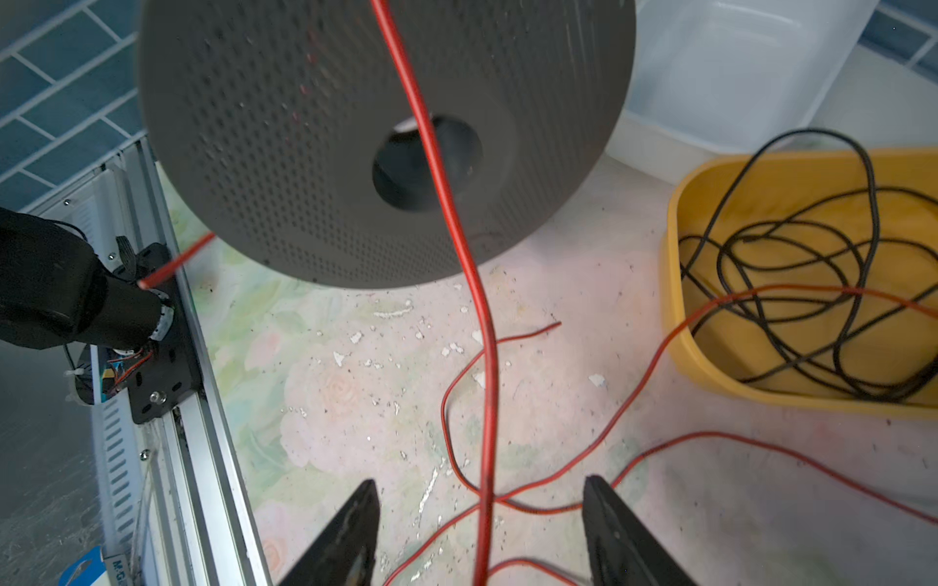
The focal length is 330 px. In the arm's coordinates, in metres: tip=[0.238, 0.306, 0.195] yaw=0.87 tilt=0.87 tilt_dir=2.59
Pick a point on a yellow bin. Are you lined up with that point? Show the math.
Yellow bin: at (789, 179)
Spot straight below the gripper: (514, 466)
Gap right in the image ≈ 0.216 m
Gap up in the image ≈ 0.182 m
Image right, in the arm's axes = (cos(yaw), sin(yaw)) = (cos(0.87), sin(0.87)) = (0.645, 0.764)
Image up, in the arm's axes = (-sin(yaw), cos(yaw)) = (-0.764, 0.645)
Move = gap right × image right + gap up × image up = 0.216 × (0.645, 0.764) + 0.182 × (-0.764, 0.645) = (0.000, 0.282) m
Goal = tip + move = (0.238, 0.306) + (0.000, 0.282) = (0.238, 0.588) m
Length of the move = √(0.000² + 0.282²) = 0.282 m
Lined up (within 0.02 m)? 0.282 ≥ 0.02, so no
